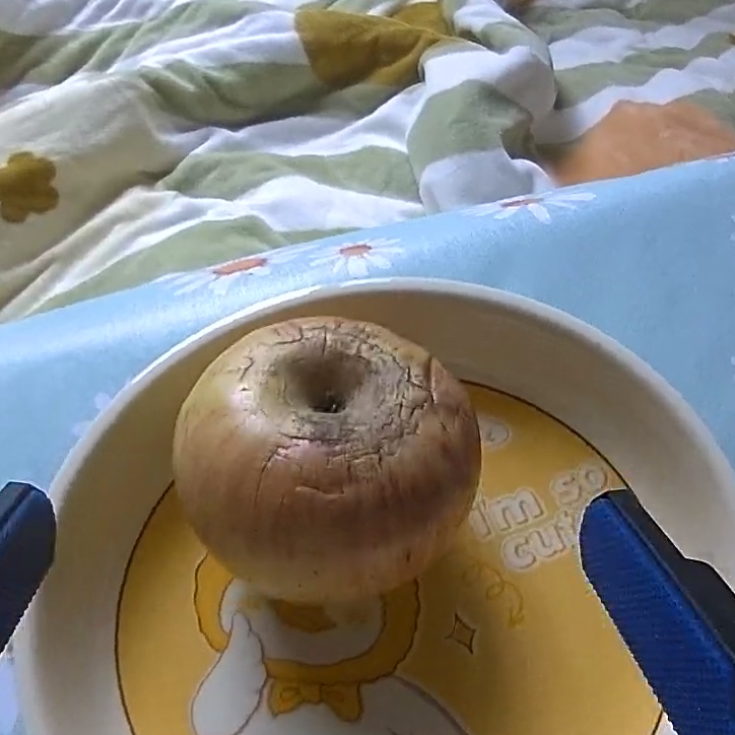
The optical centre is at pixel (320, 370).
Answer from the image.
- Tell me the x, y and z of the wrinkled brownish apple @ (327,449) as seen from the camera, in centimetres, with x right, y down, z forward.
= (0.1, 2.8, 12.3)
